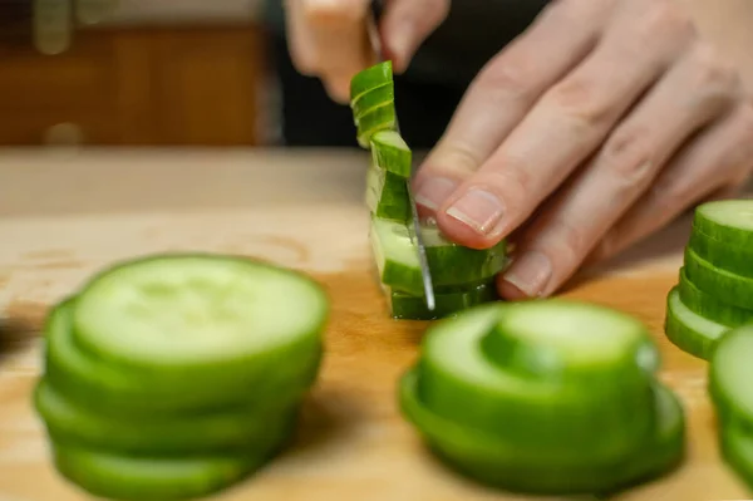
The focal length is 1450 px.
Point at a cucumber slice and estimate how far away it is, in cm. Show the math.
Location: (162, 427)
Edge pixels: (44, 422), (290, 427)
Apparent span = sqrt((290 - 44)^2 + (427 - 422)^2) = 246 px
Real span ≈ 4.1 cm
Depth = focal length * real span / apparent span = 1450 * 4.1 / 246 = 24.2 cm
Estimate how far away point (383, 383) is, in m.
0.289
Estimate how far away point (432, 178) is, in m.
0.345
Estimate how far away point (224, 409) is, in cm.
24.1
